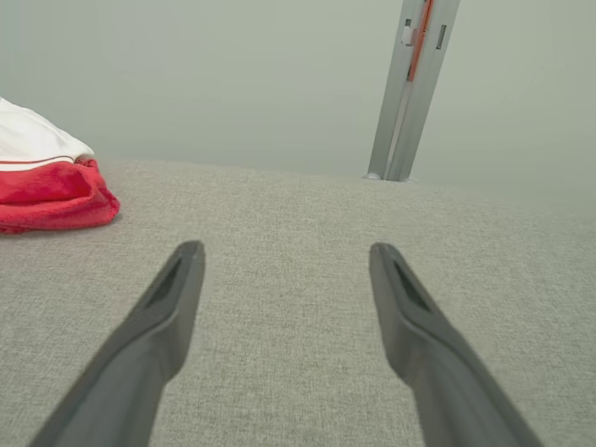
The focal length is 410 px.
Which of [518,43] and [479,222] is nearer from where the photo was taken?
[479,222]

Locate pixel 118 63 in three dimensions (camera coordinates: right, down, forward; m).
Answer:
(-0.299, -0.268, 0.672)

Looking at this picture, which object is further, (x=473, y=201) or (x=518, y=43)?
(x=518, y=43)

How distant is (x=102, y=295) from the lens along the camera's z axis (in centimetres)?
25.3

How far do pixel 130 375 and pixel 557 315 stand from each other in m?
0.297

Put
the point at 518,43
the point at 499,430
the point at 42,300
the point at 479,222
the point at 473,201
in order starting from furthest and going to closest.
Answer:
the point at 518,43 > the point at 473,201 > the point at 479,222 > the point at 42,300 > the point at 499,430

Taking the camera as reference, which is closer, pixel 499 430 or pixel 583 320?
pixel 499 430

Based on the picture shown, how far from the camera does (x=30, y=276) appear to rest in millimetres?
262

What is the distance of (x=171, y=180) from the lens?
39.9 cm

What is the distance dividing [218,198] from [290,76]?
393mm

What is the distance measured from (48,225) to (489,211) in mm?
390

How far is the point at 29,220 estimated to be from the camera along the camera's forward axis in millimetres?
290

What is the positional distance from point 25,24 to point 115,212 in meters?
0.534

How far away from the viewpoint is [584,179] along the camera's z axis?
2.574ft

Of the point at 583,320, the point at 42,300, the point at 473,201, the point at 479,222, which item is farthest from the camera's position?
the point at 473,201

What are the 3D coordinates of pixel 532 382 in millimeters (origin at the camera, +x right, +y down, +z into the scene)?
(131, 89, 233)

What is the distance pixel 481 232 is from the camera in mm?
368

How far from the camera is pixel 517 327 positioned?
26.7 cm

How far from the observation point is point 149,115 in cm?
71.8

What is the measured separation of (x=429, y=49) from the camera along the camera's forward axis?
66.8 centimetres

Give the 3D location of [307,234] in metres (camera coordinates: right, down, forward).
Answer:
(0.007, 0.008, 0.333)

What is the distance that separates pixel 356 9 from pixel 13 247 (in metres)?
0.579

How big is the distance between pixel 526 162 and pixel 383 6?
380mm
